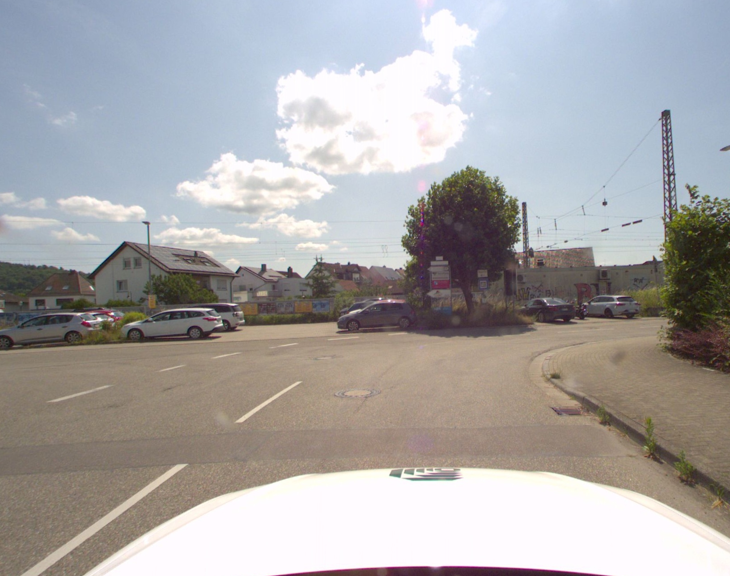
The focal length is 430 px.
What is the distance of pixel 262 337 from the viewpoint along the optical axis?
21.9 m

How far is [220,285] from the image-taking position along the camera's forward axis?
210 ft

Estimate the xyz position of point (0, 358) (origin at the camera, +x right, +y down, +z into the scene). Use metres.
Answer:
(-13.85, 2.74, 18.61)

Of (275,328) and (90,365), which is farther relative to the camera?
(275,328)

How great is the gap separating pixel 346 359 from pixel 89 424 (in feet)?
22.0

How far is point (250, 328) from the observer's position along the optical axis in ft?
95.7

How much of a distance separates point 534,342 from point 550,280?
17349mm

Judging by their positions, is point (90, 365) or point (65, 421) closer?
point (65, 421)

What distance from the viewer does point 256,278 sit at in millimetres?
77533

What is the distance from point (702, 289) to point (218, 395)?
34.3 feet

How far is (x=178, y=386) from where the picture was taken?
981cm

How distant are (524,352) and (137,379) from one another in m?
10.2

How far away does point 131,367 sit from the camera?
14.0m

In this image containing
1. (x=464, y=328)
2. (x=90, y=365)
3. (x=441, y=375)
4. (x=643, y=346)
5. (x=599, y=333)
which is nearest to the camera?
(x=441, y=375)

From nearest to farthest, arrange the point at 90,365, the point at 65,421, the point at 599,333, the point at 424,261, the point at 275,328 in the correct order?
the point at 65,421 → the point at 90,365 → the point at 599,333 → the point at 424,261 → the point at 275,328

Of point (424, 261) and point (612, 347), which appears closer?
point (612, 347)

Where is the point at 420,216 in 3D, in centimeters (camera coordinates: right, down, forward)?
(348, -425, 2615)

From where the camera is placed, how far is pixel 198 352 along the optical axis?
17.4 metres

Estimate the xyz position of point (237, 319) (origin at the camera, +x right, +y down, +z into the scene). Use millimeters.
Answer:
(-7345, 1871, 26765)

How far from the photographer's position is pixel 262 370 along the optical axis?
1148 centimetres

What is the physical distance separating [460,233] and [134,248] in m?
47.5

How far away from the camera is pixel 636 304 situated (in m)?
24.1

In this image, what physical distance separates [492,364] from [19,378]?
499 inches
